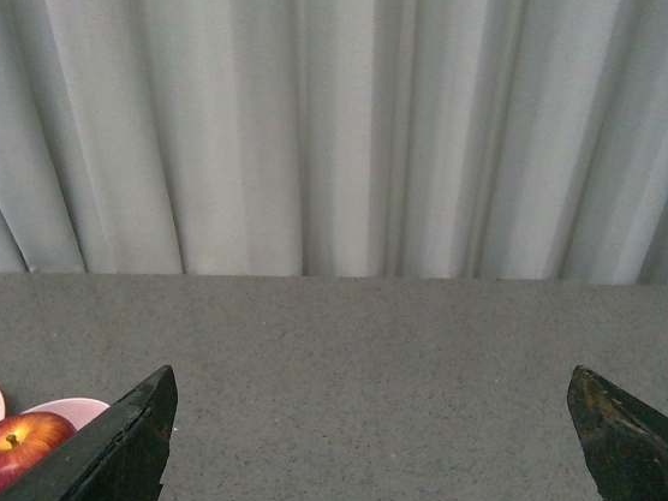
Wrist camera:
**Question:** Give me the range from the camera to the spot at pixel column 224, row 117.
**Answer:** I'd say 581 mm.

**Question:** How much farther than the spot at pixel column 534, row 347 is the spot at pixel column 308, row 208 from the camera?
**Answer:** Around 117 mm, I think.

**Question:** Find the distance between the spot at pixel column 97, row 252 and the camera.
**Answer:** The camera is 682 mm from the spot at pixel column 97, row 252.

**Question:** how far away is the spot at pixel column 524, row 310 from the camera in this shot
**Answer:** Maybe 619 mm.

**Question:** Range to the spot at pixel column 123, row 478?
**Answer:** The spot at pixel column 123, row 478 sits about 76 mm away.

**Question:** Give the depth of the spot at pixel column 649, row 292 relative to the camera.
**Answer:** It's 660 mm away.

